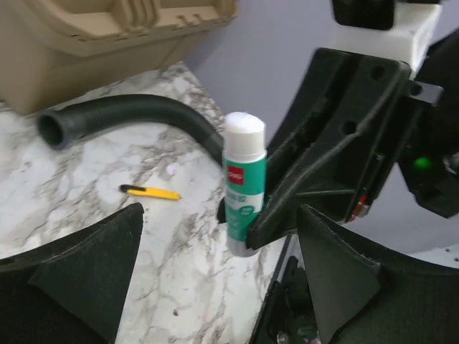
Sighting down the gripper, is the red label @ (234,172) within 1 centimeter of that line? No.
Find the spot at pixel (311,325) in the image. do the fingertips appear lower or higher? Higher.
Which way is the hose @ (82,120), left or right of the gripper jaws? Left.
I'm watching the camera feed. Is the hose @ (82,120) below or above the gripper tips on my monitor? Above.
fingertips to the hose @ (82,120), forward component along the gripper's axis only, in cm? 21.9 centimeters.
